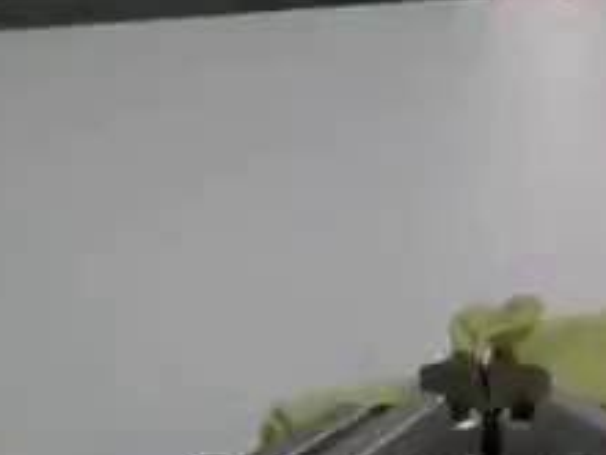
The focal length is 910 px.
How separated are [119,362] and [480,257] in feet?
0.41

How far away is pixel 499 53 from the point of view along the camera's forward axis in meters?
0.50

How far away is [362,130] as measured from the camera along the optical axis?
417mm

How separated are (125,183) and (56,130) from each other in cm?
6.5

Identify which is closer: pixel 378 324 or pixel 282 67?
pixel 378 324

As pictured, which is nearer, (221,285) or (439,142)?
(221,285)

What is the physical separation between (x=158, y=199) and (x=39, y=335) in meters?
0.09

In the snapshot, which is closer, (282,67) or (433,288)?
(433,288)

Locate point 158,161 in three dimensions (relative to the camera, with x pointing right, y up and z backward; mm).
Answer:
(-60, 29, -398)

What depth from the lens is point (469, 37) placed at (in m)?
0.53

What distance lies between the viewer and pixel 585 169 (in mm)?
376

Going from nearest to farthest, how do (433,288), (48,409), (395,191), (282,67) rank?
(48,409) < (433,288) < (395,191) < (282,67)

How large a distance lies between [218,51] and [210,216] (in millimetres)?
185

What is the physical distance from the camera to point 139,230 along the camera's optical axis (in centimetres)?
35.1

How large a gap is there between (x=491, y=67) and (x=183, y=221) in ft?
0.69

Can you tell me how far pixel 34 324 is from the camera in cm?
30.4

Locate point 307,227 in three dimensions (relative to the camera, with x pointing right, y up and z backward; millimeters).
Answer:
(3, 0, -347)

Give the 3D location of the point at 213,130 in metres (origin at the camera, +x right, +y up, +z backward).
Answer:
(-0.040, 0.045, -0.423)

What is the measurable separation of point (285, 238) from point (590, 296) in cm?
11.2

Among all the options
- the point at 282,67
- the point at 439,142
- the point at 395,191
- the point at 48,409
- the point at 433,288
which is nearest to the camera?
the point at 48,409

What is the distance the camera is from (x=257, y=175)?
0.38 metres

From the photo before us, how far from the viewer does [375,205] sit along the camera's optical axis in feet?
1.18

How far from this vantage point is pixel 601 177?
14.48 inches
